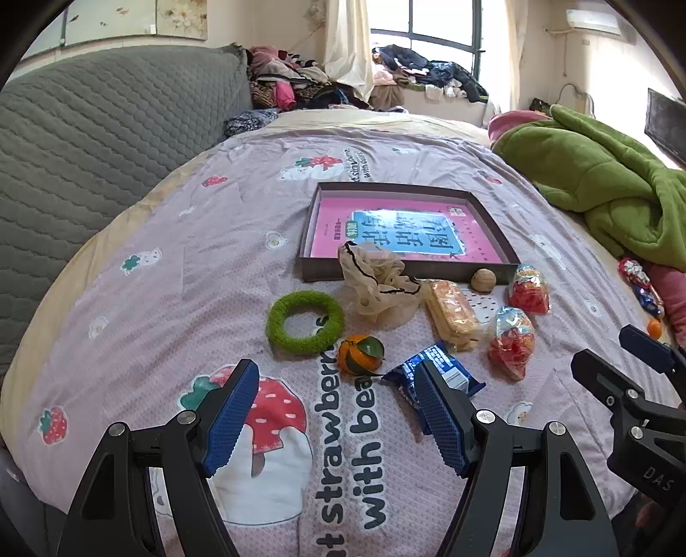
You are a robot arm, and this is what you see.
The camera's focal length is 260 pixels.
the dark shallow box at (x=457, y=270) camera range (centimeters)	30.7
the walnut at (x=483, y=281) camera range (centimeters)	29.2
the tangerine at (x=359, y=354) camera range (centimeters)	22.1
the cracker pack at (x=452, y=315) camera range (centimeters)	23.7
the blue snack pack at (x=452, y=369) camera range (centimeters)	20.0
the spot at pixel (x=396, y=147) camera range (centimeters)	69.4
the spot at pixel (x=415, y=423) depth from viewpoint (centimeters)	18.9
